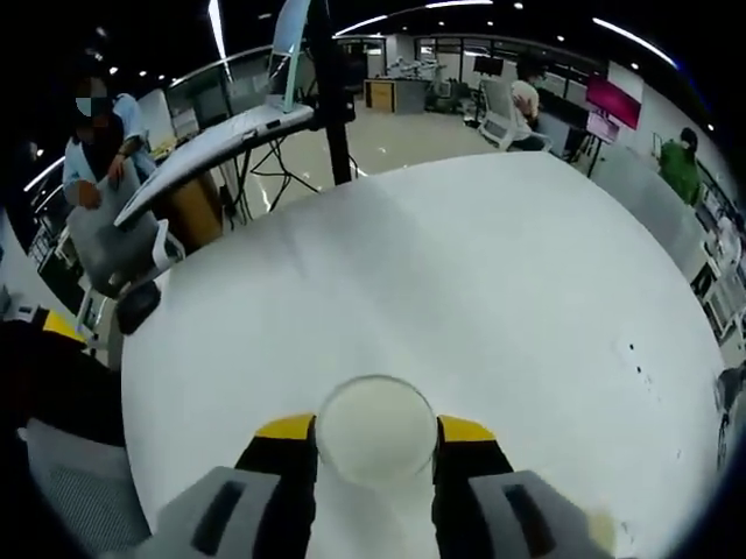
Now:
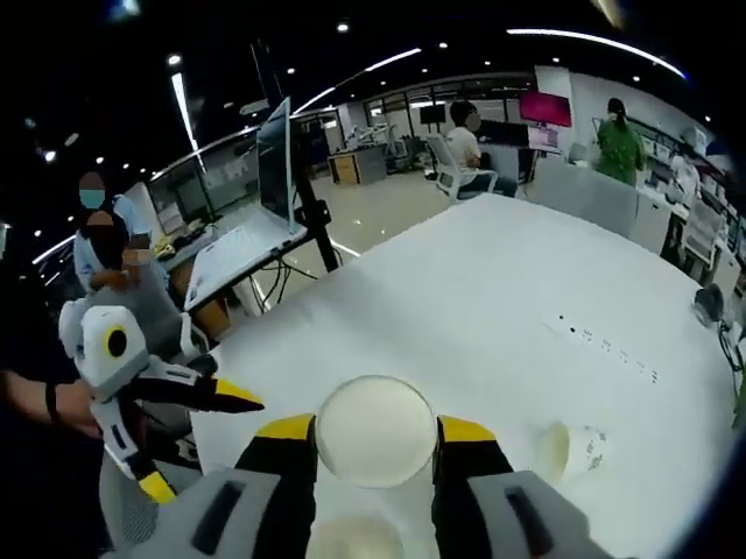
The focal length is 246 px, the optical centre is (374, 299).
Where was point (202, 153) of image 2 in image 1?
[229, 61]
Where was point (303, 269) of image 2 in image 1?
[313, 184]
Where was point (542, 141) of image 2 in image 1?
[601, 130]
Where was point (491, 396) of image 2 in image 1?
[543, 450]
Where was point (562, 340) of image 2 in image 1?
[628, 378]
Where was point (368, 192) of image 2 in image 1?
[401, 122]
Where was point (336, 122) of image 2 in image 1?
[381, 51]
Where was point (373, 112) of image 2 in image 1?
[423, 49]
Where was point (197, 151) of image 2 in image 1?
[224, 60]
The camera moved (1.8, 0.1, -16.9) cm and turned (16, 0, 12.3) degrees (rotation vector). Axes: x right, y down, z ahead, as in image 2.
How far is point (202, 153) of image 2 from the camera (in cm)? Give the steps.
Same point in image 1: (229, 61)
Lens distortion: too large to triangulate
Depth by eye: about 358.7 cm
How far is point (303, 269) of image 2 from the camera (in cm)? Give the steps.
Same point in image 1: (313, 184)
Lens distortion: too large to triangulate
Depth by eye: about 214.7 cm
